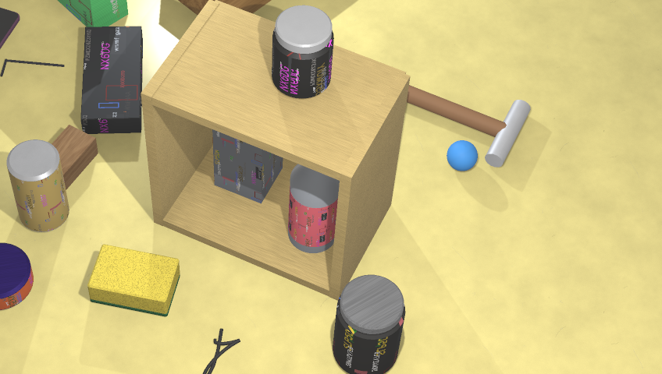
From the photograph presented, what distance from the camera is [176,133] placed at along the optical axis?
5.590 feet

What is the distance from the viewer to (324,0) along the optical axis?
6.723 feet

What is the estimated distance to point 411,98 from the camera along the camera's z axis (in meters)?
1.92

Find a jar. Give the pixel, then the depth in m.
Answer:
(368, 325), 1.577 m

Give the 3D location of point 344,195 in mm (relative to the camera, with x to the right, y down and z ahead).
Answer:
(16, 10, 1552)

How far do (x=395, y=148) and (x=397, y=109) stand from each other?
0.09 meters

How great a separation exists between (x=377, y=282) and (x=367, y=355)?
3.55 inches

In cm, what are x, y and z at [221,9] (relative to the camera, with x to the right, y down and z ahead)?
(-13.5, -21.9, 166.2)

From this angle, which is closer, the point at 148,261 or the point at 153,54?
the point at 148,261

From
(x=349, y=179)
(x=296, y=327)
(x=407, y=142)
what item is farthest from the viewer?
(x=407, y=142)

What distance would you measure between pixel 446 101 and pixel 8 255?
64.3 cm

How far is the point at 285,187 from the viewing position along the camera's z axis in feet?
5.98

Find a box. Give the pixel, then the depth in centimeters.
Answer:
(112,80), 189.2 centimeters

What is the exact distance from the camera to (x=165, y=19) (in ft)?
6.59

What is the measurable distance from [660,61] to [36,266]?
0.96 m

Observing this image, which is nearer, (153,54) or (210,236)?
(210,236)

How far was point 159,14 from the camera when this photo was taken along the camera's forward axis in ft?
6.61

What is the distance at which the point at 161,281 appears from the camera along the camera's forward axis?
66.75 inches

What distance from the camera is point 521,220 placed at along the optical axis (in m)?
1.83
